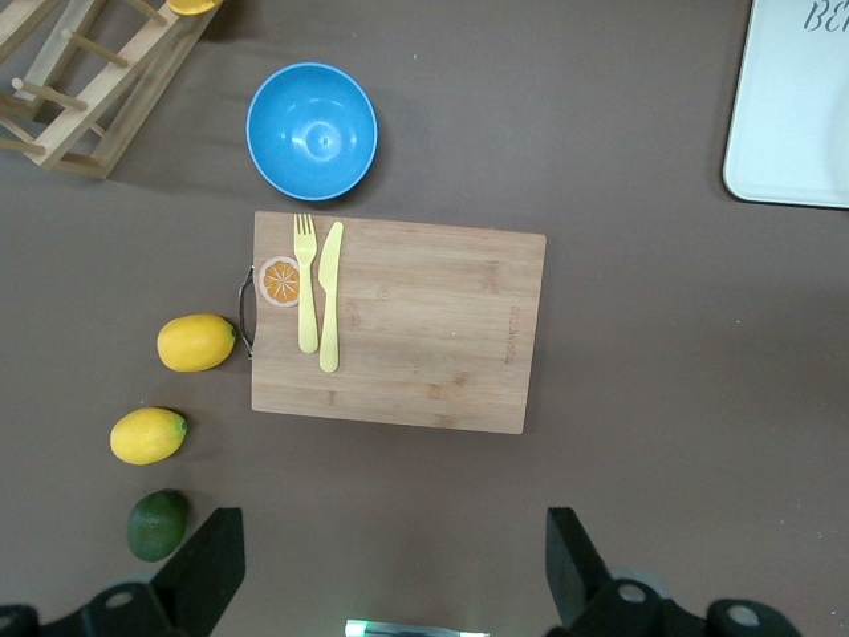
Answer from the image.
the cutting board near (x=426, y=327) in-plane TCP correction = 0.007 meters to the right, then 0.021 meters up
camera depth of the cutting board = 0.596 meters
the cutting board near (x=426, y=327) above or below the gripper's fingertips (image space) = above
